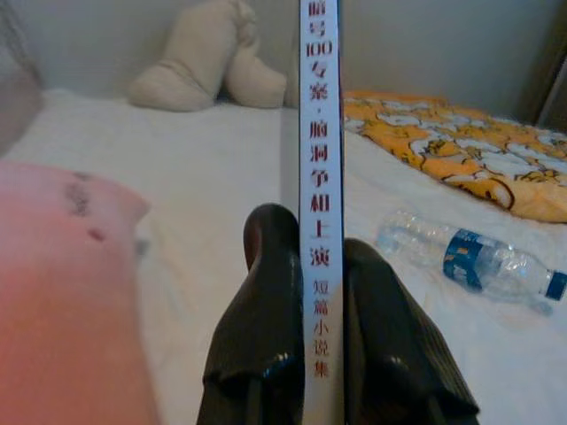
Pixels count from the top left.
The distance separating the point at (179, 205) and the book seen at (319, 177) is roughly 0.477 m.
The distance separating the point at (179, 273) and the point at (311, 188) is roughly 0.347 m.
The distance separating the point at (177, 336) and the point at (180, 359) is roughly 0.024 m.
The distance separating the point at (174, 231) and the point at (338, 298) is roughly 0.421 m.
